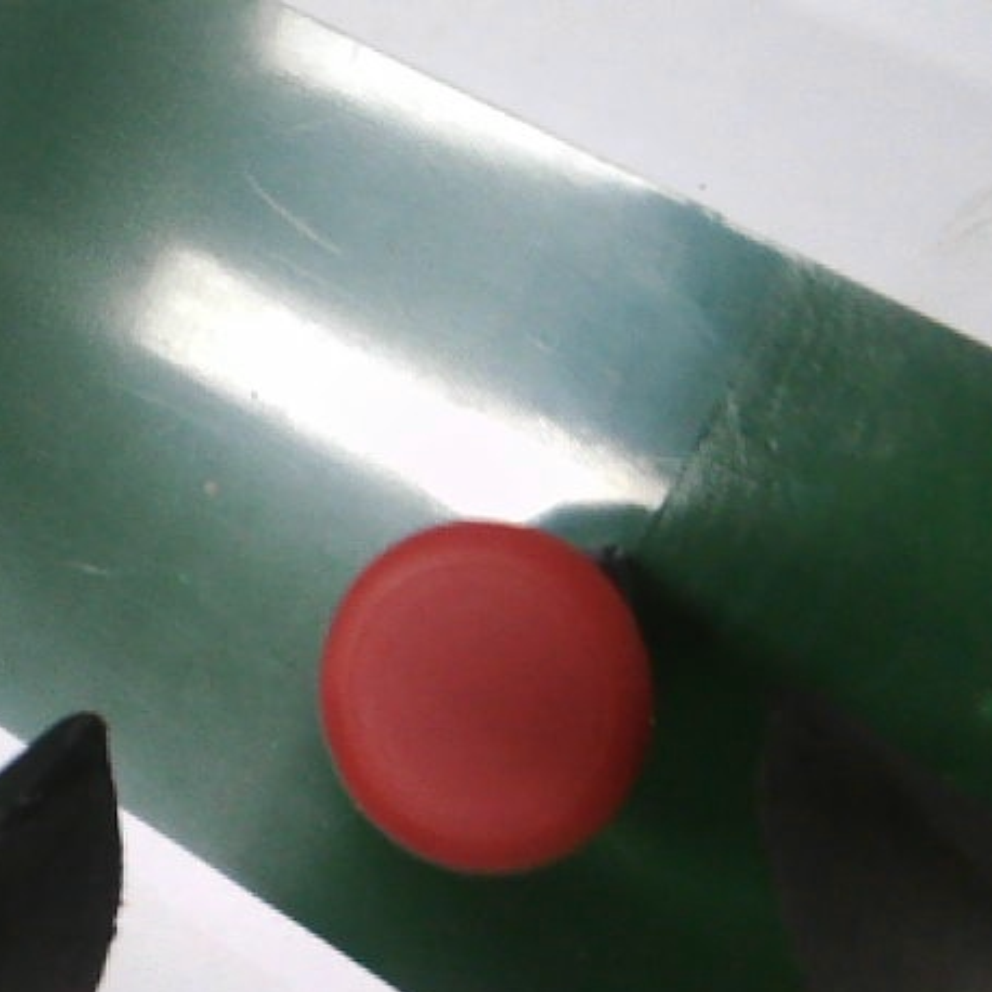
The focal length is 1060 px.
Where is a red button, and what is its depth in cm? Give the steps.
Location: (486, 681)
Edges: (486, 523), (486, 871)
Span in the image = 871 - 523 = 348 px
Actual span ≈ 4.3 cm
Depth = focal length * actual span / span in the image = 1060 * 4.3 / 348 = 13.1 cm
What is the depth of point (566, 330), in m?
0.19
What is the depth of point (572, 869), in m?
0.19
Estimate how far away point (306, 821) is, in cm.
19.7
